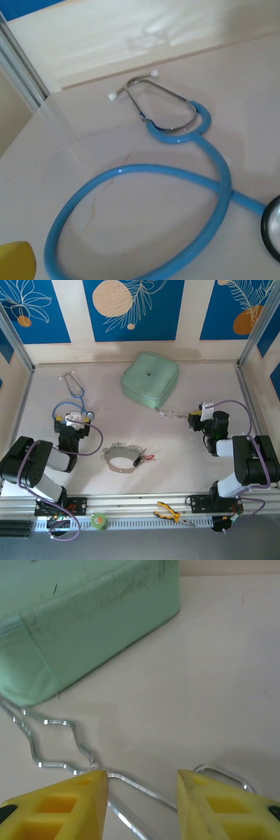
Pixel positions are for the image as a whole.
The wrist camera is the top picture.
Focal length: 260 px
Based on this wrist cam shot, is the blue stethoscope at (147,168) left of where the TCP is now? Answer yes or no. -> Yes
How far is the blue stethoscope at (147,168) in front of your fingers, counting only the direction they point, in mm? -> About 145 millimetres
